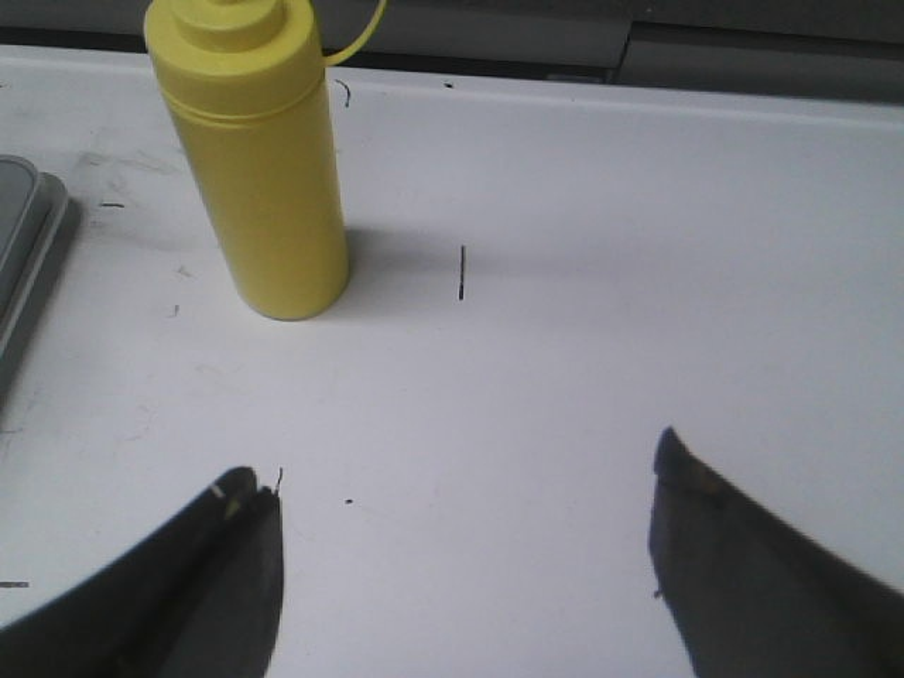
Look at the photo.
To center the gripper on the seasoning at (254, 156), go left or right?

left

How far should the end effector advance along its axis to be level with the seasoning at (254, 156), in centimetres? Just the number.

16.9

